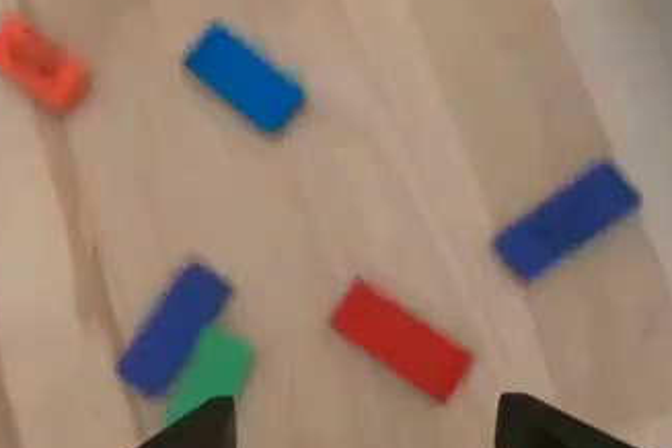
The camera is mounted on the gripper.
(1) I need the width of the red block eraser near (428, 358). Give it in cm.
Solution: roughly 1.9 centimetres
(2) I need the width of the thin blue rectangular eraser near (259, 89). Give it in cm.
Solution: roughly 2.0 centimetres
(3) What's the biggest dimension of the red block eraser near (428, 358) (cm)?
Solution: roughly 4.8 centimetres
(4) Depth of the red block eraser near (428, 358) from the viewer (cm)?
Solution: roughly 22.5 centimetres
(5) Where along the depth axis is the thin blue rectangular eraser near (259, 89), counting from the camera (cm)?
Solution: roughly 24.3 centimetres
